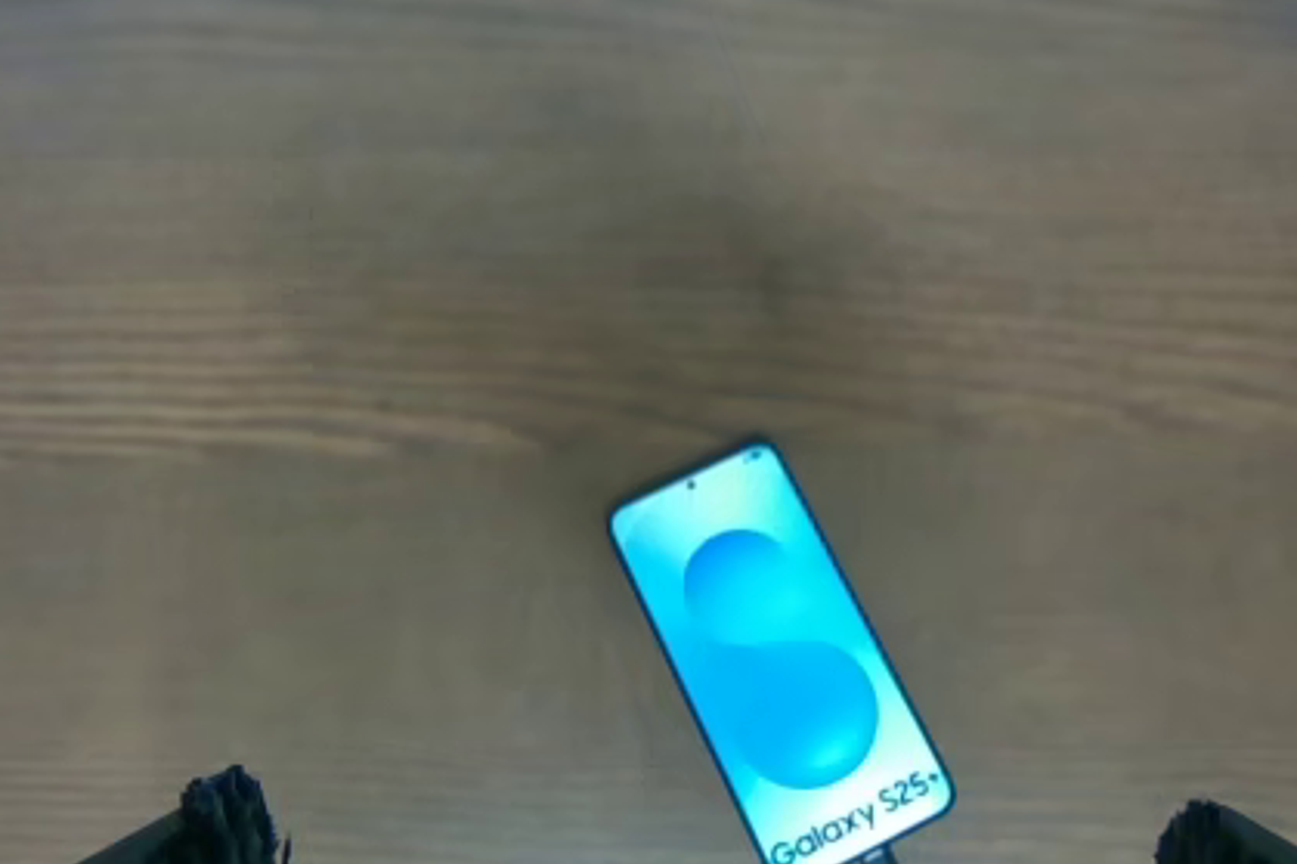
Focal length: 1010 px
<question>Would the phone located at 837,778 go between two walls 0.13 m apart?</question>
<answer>Yes</answer>
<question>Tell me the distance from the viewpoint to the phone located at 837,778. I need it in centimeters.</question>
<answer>It's 36.7 cm away.</answer>
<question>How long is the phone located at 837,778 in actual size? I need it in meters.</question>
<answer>Maybe 0.157 m.</answer>
